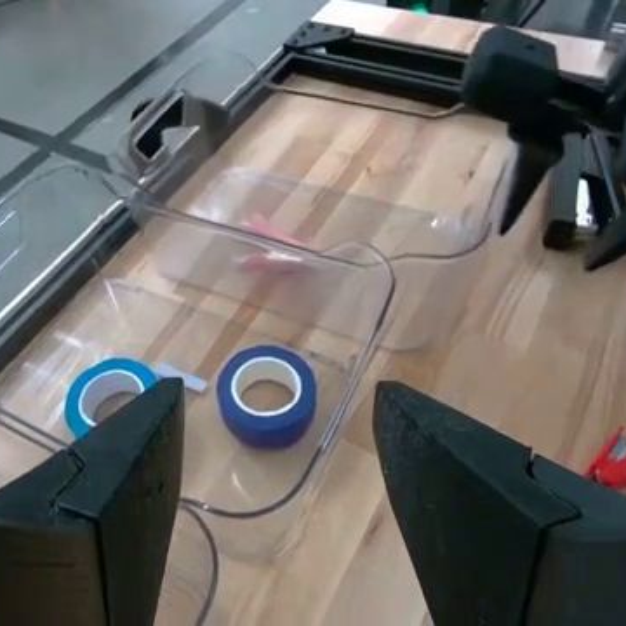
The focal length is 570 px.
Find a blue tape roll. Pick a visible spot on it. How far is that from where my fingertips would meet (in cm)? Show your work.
Where the fingertips would meet: at (283, 416), depth ≈ 11.0 cm
Blue tape roll: at (268, 428), depth ≈ 33.9 cm
Forward = object depth - fingertip depth = 33.9 - 11.0 = 22.9 cm
Right of the fingertips ≈ 1.2 cm
Down from the fingertips ≈ 4.7 cm
Distance = √(forward² + right² + down²) = √(22.9² + 1.2² + 4.7²) = 23.4 cm
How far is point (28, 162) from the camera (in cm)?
210.7
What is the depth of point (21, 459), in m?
0.369
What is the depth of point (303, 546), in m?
0.319
